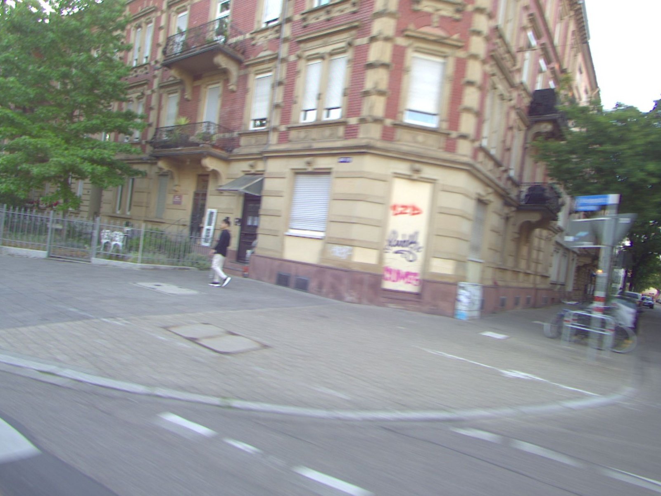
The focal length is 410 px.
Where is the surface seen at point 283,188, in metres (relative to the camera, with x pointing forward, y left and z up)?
(13.53, 1.54, 1.87)

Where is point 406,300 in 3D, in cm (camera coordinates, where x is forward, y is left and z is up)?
(1159, -219, -145)

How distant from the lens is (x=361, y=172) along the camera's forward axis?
1169 centimetres

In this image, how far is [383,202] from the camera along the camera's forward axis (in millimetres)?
11695

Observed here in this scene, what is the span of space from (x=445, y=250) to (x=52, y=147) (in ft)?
46.3

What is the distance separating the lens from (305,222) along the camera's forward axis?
13.1 metres

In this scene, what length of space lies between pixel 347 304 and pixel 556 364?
5.39 m

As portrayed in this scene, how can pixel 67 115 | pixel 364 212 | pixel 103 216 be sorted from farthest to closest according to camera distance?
pixel 103 216
pixel 67 115
pixel 364 212

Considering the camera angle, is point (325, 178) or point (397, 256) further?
point (325, 178)

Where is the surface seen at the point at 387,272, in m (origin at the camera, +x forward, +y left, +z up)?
(11.92, -1.67, -0.69)

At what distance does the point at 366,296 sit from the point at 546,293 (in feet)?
53.7

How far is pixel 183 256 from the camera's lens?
14539 millimetres

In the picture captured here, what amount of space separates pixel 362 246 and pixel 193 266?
6346 millimetres

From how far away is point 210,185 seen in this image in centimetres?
1619

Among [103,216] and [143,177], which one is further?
[103,216]

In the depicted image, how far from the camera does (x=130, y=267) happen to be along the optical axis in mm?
12667

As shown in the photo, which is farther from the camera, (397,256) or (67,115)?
(67,115)

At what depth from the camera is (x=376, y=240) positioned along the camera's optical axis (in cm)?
1168

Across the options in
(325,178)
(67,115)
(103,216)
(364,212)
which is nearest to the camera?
(364,212)

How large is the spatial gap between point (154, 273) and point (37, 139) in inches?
283

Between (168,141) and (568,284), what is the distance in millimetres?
29097

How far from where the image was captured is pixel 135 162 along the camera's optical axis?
761 inches

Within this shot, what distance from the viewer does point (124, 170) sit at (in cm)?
1722
